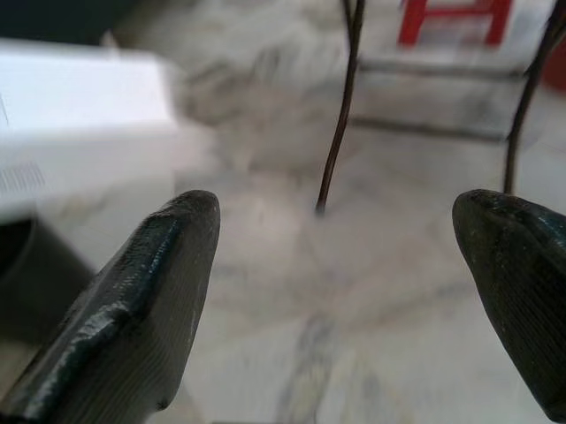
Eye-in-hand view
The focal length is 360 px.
**Hey, which is nearer the camera, the spot at (451, 165) or the spot at (527, 91)?**
spot at (527, 91)

**distance camera the spot at (322, 191)
Report lengths in inches. Just the number.**
36.2

**Please report the distance between the lens and the spot at (319, 309). Report lengths in inches. Just the number.**
31.5

**please estimate depth for the spot at (494, 299)
Report lengths in inches. Just the number.**
3.2

**Depth to the spot at (251, 395), please. Report lengths in inches. Just the number.**
27.8

**Is the spot at (396, 411) in excess of 45 in from the lens? True or false?**
False

**Could you tell me how far apart the spot at (527, 91) and the spot at (451, 165) really are? Report lengths in inches. Just the number.**
11.2

